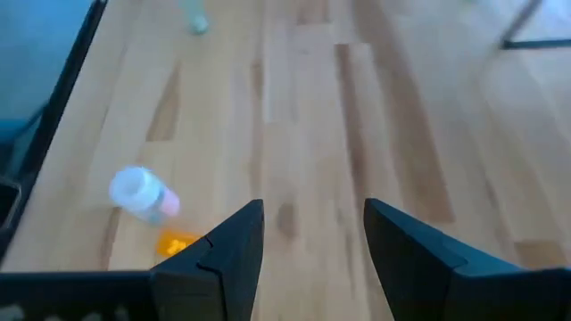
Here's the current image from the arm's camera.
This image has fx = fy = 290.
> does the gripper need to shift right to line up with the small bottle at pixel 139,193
No
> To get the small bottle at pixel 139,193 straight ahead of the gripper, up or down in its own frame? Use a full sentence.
To aim directly at the small bottle at pixel 139,193, the end effector must shift, in its own frame, down.
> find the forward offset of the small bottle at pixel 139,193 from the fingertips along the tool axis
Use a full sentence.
To be level with the small bottle at pixel 139,193, the gripper must still advance 9.5 centimetres.
